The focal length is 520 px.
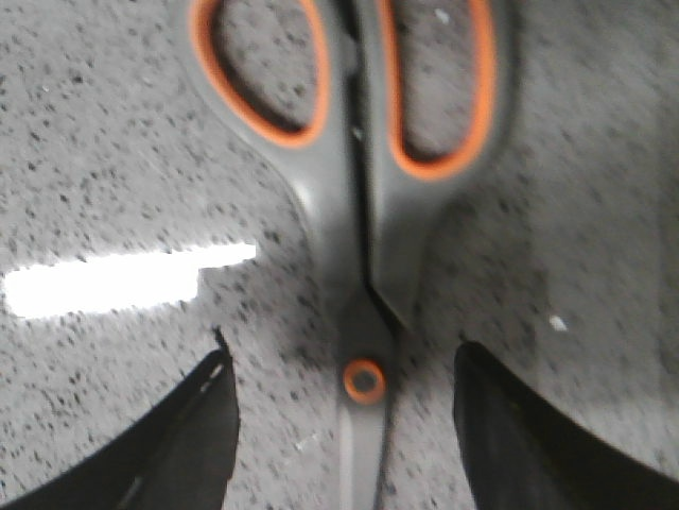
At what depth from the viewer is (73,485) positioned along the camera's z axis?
6.9cm

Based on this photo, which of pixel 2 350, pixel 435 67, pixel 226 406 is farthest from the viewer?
pixel 2 350

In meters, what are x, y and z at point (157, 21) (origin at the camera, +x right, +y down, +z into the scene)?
(-0.047, -0.056, 0.133)

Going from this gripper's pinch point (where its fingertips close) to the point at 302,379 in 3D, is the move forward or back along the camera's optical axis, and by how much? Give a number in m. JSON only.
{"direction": "forward", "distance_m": 0.032}

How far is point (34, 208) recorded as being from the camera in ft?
0.47

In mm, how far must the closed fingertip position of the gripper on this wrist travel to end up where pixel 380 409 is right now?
29

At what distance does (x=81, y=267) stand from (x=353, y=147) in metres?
0.08

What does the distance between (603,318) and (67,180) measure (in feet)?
0.49

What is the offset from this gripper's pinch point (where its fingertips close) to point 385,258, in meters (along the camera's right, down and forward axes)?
(0.010, -0.028, 0.014)

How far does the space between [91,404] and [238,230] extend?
0.07 meters

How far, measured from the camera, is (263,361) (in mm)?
148

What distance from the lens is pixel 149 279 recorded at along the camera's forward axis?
14.5cm

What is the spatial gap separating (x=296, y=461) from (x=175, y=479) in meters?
0.08

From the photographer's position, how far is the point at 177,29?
12.6 cm

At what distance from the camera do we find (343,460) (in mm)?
150

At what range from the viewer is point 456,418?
0.375 feet

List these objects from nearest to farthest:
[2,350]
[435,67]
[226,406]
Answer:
[226,406] < [435,67] < [2,350]

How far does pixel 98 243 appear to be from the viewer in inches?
5.67

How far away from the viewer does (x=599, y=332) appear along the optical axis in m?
0.14

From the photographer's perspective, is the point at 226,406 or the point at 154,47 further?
the point at 154,47

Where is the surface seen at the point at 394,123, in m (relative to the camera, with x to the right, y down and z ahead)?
(0.012, -0.029, 0.125)

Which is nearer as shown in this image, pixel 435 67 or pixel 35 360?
pixel 435 67

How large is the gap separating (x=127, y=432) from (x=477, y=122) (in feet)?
0.32

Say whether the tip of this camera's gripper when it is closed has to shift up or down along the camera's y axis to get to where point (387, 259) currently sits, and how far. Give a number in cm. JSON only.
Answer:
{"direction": "up", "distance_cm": 2.8}

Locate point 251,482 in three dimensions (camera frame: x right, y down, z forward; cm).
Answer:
(-2.7, 7.1, 15.6)

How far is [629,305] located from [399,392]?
0.07m
